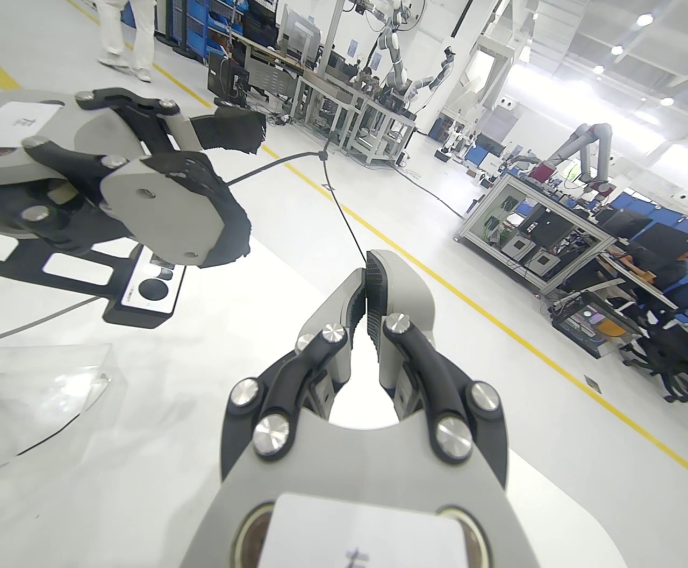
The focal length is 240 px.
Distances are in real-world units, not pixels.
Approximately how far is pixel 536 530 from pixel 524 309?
2.526m

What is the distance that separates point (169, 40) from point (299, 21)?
87.97 inches

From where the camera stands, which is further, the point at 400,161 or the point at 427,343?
the point at 400,161

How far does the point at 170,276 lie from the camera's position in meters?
0.198

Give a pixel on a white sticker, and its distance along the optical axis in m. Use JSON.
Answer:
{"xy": [348, 538], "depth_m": 0.041}

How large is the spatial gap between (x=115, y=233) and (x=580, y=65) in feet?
23.760

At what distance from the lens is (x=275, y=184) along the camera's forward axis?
2120mm

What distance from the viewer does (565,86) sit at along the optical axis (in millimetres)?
4716

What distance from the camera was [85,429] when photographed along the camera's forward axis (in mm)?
224

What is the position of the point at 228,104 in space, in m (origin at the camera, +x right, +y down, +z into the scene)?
(-1.675, -1.989, 2.945)

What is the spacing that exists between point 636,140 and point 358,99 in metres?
4.838

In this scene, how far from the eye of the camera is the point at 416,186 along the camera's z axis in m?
4.079

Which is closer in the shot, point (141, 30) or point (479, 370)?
point (479, 370)

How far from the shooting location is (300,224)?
6.048ft

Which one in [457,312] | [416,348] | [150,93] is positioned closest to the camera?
[416,348]

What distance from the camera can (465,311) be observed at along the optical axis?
194.0cm

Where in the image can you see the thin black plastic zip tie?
(323, 154)

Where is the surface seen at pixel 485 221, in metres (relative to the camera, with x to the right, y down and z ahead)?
(1.456, -0.529, 2.882)

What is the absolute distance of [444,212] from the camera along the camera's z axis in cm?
372.4
